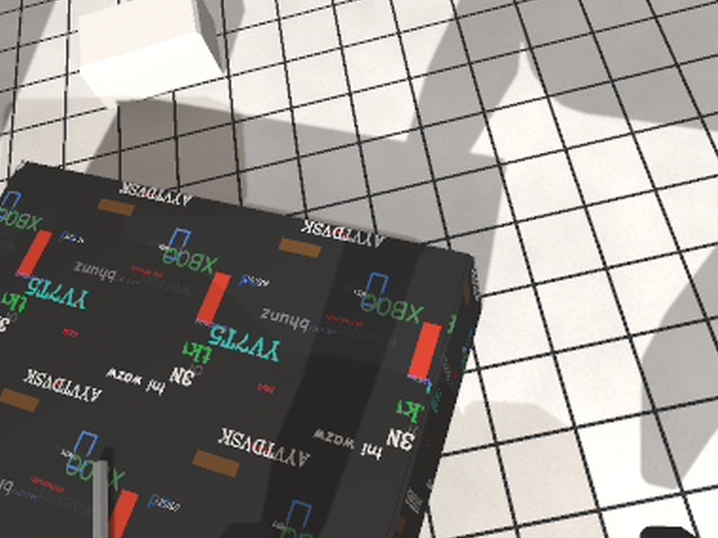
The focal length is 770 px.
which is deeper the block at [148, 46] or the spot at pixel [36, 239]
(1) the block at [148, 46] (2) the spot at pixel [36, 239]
(1)
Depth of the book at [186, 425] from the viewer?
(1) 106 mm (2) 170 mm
(2)
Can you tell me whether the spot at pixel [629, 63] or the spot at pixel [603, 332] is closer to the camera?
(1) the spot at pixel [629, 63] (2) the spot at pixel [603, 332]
(2)
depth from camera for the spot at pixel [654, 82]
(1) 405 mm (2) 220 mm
(2)
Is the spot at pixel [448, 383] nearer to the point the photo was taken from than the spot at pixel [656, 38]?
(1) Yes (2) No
(1)
